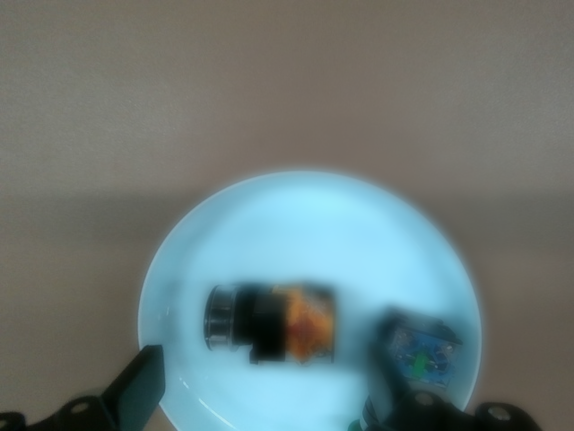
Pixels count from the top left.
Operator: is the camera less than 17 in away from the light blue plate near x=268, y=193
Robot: yes
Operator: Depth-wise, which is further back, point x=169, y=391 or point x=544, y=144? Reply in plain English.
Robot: Of point x=169, y=391 and point x=544, y=144, the camera is farther from point x=169, y=391.
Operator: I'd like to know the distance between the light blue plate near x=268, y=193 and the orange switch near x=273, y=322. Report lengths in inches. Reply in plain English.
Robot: The light blue plate near x=268, y=193 and the orange switch near x=273, y=322 sit about 3 in from each other.
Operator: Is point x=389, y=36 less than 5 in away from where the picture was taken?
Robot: no
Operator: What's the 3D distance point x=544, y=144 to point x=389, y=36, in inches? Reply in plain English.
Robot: Point x=389, y=36 lies at a distance from point x=544, y=144 of about 4 in.
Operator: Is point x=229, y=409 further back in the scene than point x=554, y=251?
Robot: yes
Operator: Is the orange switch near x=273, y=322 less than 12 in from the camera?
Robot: yes
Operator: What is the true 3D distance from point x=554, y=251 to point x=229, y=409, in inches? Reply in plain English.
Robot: Point x=554, y=251 and point x=229, y=409 are 8 in apart.
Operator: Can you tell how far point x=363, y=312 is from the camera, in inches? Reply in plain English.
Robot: The camera sees point x=363, y=312 at a depth of 8 in.
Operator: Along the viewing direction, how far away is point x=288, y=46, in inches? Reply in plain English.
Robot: The depth of point x=288, y=46 is 7 in.
